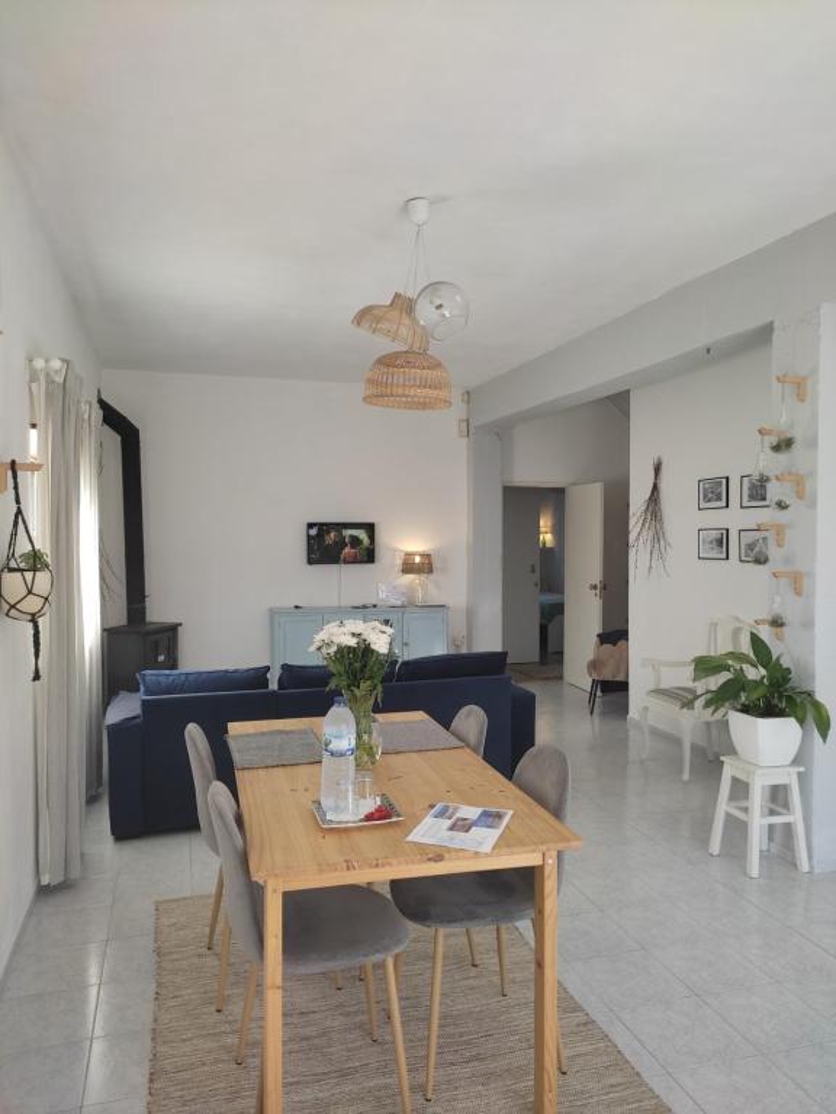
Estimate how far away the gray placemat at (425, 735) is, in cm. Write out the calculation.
Edges: (380, 747), (461, 741)
Physical size ≈ 33.5 cm
Apparent size = √((461 - 380)² + (747 - 741)²) = 81 px
Focal length ≈ 810 px
Distance from the camera = focal length × physical size / apparent size = 810 × 33.5 / 81 = 335.0 cm
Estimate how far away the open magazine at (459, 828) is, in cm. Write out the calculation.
Edges: (406, 839), (512, 811)
Physical size ≈ 31.1 cm
Apparent size = √((512 - 406)² + (839 - 811)²) = 110 px
Distance from the camera = focal length × physical size / apparent size = 810 × 31.1 / 110 = 229.0 cm
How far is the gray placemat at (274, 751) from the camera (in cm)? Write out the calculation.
Edges: (229, 751), (321, 744)
Physical size ≈ 35.7 cm
Apparent size = √((321 - 229)² + (751 - 744)²) = 92 px
Distance from the camera = focal length × physical size / apparent size = 810 × 35.7 / 92 = 314.3 cm
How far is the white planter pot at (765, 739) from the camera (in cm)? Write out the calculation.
Edges: (729, 734), (802, 734)
Physical size ≈ 34.6 cm
Apparent size = 802 - 729 = 73 px
Distance from the camera = focal length × physical size / apparent size = 810 × 34.6 / 73 = 383.9 cm
